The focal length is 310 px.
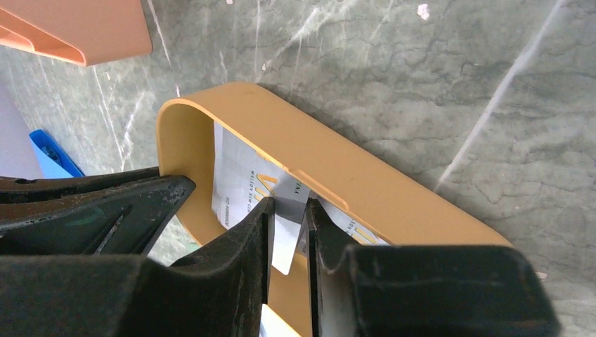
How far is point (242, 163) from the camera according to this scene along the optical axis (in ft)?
0.510

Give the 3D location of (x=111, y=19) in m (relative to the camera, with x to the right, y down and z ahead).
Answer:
(-0.113, -0.087, 0.178)

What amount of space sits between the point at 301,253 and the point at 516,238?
0.394 feet

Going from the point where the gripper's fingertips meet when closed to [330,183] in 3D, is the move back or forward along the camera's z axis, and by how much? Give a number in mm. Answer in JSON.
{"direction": "back", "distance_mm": 41}

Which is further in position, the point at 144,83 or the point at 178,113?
the point at 144,83

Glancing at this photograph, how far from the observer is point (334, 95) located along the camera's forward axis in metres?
0.136

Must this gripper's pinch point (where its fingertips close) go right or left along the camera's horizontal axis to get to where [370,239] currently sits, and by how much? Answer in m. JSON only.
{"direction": "right", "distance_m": 0.038}

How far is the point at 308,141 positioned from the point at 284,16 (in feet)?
0.187

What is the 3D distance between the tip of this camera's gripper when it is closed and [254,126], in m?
0.046

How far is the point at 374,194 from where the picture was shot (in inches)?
4.35

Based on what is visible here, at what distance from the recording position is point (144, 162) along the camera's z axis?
29.5 cm

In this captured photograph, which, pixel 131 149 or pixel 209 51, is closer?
pixel 209 51

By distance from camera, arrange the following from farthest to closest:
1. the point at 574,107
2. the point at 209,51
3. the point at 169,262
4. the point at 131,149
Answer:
the point at 169,262, the point at 131,149, the point at 209,51, the point at 574,107

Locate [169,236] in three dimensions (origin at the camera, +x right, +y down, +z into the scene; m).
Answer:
(-0.152, 0.079, 0.345)

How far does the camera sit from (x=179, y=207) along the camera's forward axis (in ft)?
0.609

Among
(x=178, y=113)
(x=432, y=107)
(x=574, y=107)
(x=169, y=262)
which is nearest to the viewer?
(x=574, y=107)

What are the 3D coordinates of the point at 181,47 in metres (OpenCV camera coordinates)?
(-0.074, -0.073, 0.184)

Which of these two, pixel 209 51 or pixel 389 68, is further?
pixel 209 51

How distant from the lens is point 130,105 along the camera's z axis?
0.260 metres

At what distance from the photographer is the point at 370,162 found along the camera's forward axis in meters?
0.126

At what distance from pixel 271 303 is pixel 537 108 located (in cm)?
16.1

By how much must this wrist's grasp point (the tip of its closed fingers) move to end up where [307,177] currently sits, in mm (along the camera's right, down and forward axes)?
(7, -15, -41)

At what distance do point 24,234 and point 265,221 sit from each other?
12.0 cm

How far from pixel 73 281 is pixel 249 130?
9.3 centimetres

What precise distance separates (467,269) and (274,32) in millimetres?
134

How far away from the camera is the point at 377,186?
115 mm

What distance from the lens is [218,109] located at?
127 mm
